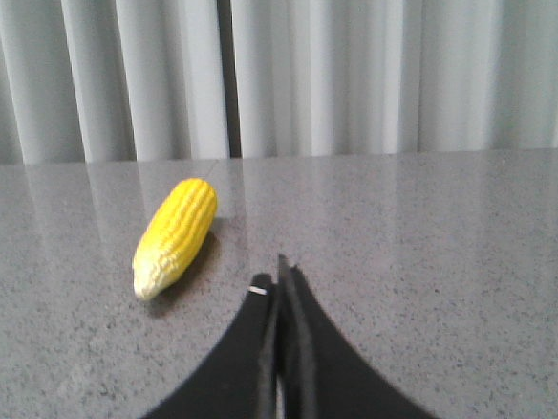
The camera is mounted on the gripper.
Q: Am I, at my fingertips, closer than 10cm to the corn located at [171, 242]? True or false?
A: False
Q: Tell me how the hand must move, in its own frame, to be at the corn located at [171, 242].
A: 8.0cm to the left, 10.0cm down and 21.9cm forward
